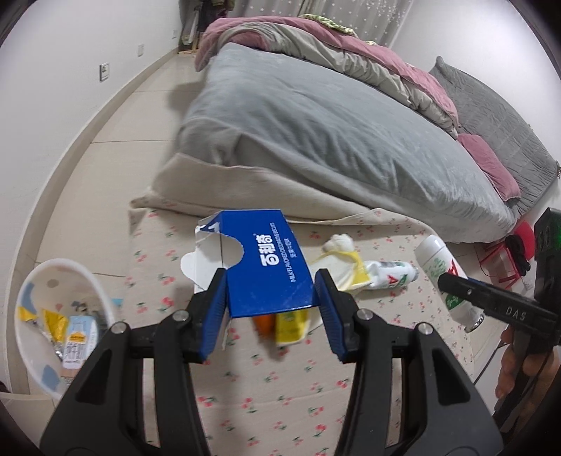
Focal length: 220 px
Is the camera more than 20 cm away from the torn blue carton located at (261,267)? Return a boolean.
False

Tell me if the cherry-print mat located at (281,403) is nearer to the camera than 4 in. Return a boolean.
False

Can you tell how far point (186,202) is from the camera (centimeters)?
Roughly 23.4 cm

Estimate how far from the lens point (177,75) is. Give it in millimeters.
Roughly 1263 mm

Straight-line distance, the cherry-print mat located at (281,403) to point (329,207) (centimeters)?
Roughly 23.8 cm

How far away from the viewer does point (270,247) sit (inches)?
Roughly 5.0 in

